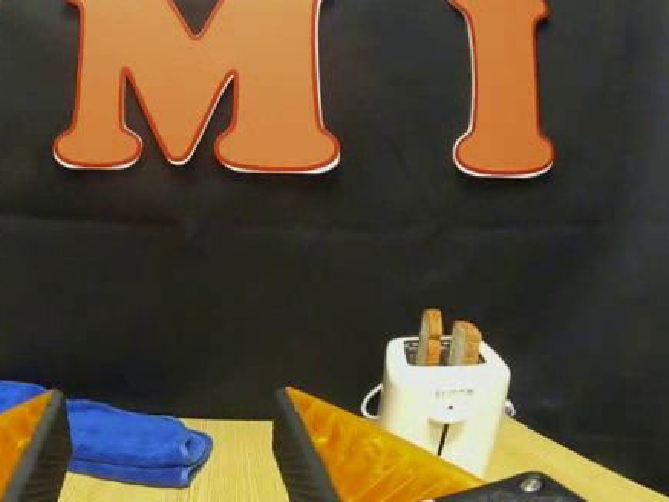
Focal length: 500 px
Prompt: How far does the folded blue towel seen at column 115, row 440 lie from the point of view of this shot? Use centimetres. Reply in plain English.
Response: 48.2 centimeters, roughly.

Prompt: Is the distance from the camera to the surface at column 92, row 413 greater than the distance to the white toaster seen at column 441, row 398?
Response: yes

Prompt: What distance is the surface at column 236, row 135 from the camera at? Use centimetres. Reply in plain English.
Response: Maybe 55.3 centimeters.

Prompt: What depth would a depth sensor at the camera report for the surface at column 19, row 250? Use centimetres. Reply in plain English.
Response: Roughly 52.7 centimeters.

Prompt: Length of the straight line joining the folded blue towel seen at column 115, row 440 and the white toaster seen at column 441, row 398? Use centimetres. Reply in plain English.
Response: It comes to 35.1 centimeters.

